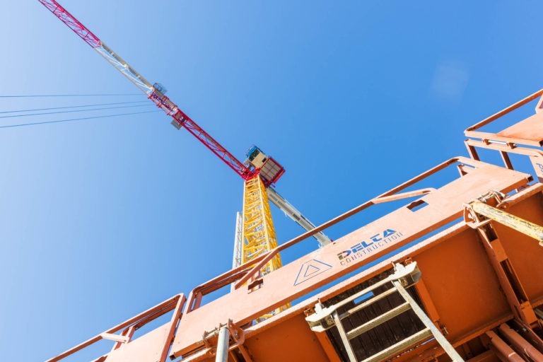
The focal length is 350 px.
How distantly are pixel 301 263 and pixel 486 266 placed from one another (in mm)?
2308

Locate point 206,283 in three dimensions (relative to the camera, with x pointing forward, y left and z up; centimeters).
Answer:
(609, 113, -178)

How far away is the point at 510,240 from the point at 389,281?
155 centimetres

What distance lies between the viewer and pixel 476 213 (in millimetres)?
3969

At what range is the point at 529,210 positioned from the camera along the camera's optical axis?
161 inches

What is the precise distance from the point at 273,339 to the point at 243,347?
381 mm

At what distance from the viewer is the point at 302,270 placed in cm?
485

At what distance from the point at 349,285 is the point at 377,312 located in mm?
547

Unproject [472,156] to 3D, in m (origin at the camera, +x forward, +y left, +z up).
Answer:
(5.82, -3.36, 0.41)

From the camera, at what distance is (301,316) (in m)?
4.21

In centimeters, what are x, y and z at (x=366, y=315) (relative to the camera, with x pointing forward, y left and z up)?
(430, -117, -166)

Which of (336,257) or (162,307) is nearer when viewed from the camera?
(336,257)

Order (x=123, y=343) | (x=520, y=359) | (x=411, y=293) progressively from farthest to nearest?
1. (x=123, y=343)
2. (x=411, y=293)
3. (x=520, y=359)

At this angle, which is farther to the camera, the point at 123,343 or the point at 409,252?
the point at 123,343

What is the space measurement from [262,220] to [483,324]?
14698 mm

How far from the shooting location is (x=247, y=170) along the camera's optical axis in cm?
2947

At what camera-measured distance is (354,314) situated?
4352 mm

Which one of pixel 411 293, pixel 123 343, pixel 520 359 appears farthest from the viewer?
pixel 123 343

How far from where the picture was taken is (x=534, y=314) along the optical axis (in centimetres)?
381

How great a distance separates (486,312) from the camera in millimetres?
4176

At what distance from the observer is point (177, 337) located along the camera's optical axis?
4648 mm

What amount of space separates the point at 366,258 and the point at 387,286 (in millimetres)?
409
